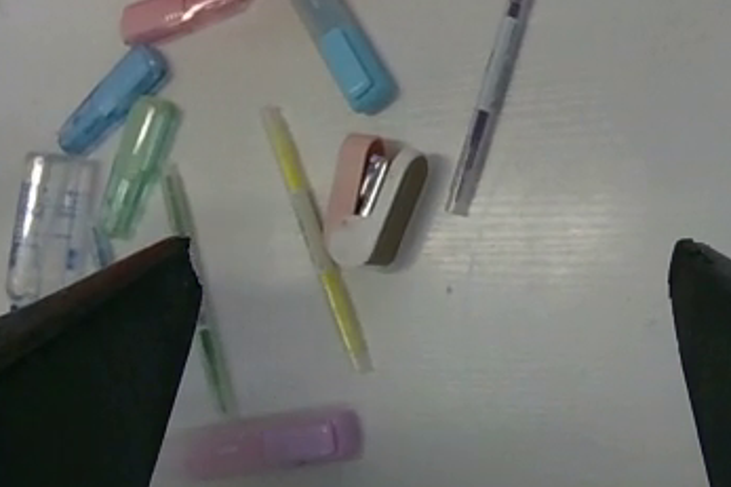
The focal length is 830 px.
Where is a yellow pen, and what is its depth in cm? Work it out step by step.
Location: (279, 133)
Edge pixels: (268, 105), (363, 369)
Span in pixels = sqrt((363 - 268)^2 + (369 - 105)^2) = 281 px
Physical span: about 15.1 cm
Depth = focal length * physical span / span in pixels = 830 * 15.1 / 281 = 44.6 cm
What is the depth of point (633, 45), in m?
0.39
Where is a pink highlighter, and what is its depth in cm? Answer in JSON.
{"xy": [161, 17], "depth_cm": 48.3}
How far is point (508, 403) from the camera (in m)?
0.39
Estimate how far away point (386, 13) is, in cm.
44.0
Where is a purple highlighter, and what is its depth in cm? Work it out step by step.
Location: (306, 435)
Edge pixels: (262, 418), (270, 470)
Span in pixels = sqrt((270 - 262)^2 + (470 - 418)^2) = 53 px
Physical span: about 2.7 cm
Depth = focal length * physical span / span in pixels = 830 * 2.7 / 53 = 42.3 cm
